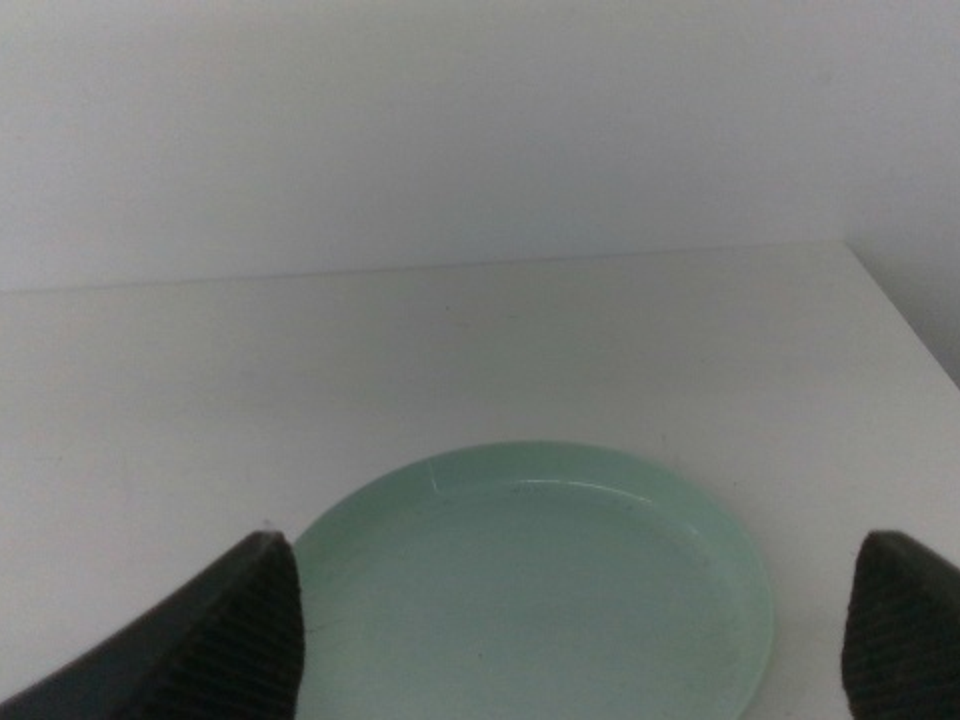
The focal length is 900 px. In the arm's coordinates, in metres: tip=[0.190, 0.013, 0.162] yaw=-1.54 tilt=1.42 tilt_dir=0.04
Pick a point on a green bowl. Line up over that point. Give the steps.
Green bowl: at (537, 589)
Where the gripper would land: below the image
Error right in the image ≈ -0.010 m
Error up in the image ≈ 0.182 m
Image right, in the arm's axes = (cos(yaw), sin(yaw)) = (cos(-1.54), sin(-1.54)) = (0.031, -1.000)
Image up, in the arm's axes = (-sin(yaw), cos(yaw)) = (1.000, 0.031)
Move = error right · image right + error up · image up = -0.010 · (0.031, -1.000) + 0.182 · (1.000, 0.031) = (0.182, 0.016) m
Goal = tip + move = (0.190, 0.013) + (0.182, 0.016) = (0.372, 0.029) m
Distance to move = √(0.182² + 0.016²) = 0.183 m
Lined up before the move (within 0.02 m)? 0.183 ≥ 0.02, so no
